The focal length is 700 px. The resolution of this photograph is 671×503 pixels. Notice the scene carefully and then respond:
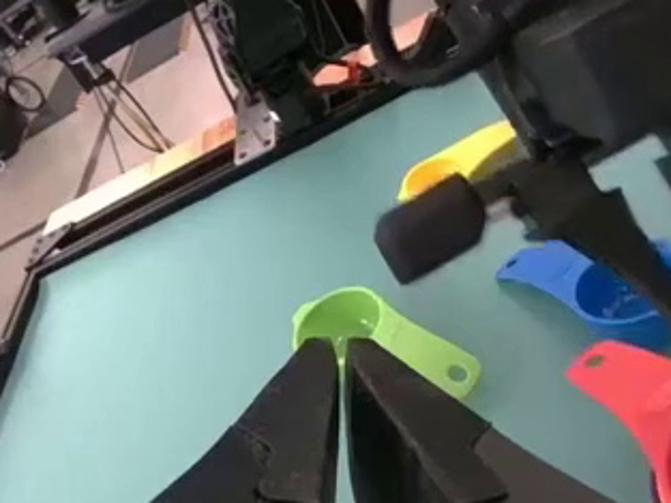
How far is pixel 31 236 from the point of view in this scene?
3121 mm

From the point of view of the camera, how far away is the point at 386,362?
95 millimetres

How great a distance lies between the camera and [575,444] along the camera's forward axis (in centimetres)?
36.6

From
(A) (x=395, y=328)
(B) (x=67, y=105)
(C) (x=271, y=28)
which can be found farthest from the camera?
(B) (x=67, y=105)

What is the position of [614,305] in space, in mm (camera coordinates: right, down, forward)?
(157, 30, 409)

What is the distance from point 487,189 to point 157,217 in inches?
22.47

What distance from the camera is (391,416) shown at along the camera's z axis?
0.254 feet

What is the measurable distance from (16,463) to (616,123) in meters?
0.56

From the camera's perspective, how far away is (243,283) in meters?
0.61

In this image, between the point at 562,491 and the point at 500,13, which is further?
the point at 500,13

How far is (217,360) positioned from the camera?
54.8 centimetres

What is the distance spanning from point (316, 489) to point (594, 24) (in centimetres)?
16.7

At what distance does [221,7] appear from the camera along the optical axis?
626 millimetres

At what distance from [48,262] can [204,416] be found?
39.9 centimetres

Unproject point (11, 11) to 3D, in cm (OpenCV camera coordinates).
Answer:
(-210.6, -156.3, 432.4)

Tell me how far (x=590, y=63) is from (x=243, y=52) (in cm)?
49.3

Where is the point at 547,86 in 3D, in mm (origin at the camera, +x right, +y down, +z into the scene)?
(67, -53, 227)

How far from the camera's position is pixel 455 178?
0.829 ft

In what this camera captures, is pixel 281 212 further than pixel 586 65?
Yes

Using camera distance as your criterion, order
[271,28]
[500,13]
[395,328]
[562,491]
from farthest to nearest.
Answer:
[271,28], [395,328], [500,13], [562,491]

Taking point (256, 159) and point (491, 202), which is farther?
point (256, 159)

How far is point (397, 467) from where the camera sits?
0.244ft

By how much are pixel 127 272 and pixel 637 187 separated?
0.49 metres
